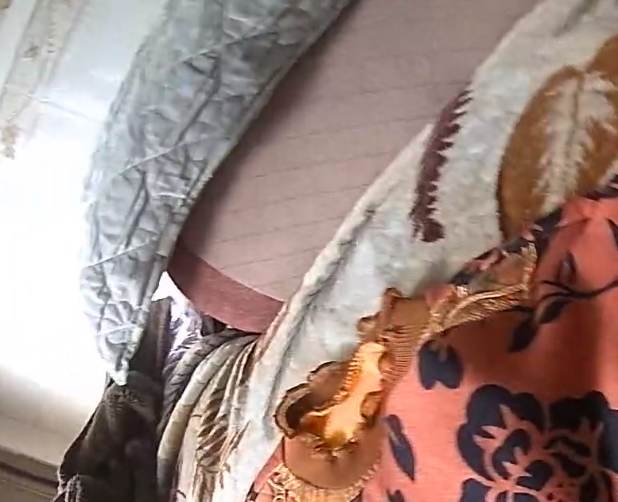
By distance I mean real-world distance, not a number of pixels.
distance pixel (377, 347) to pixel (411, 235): 0.097 m.
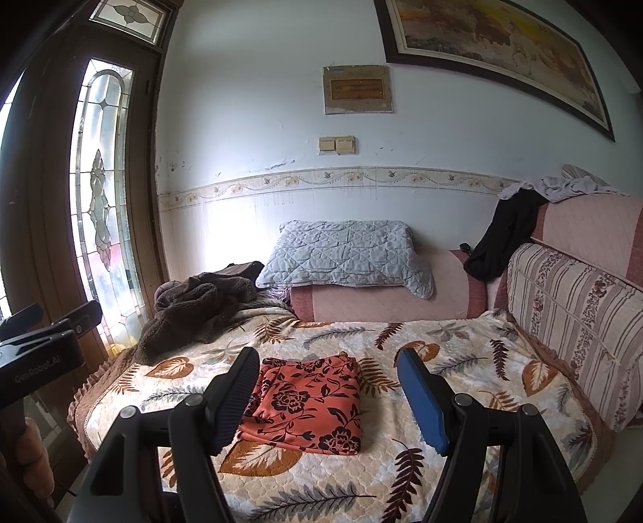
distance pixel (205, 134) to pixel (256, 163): 0.394 m.
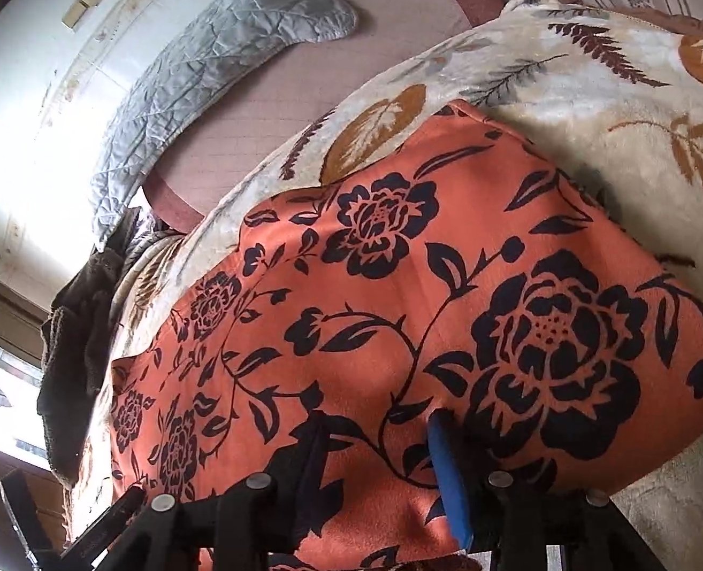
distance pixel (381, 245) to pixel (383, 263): 0.013 m.
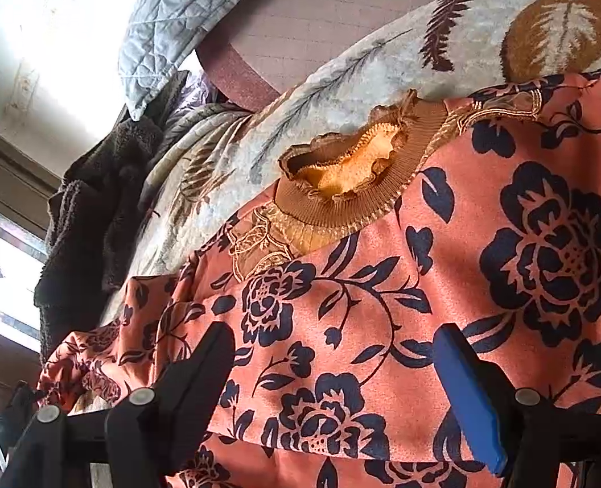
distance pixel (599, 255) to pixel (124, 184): 0.690 m.
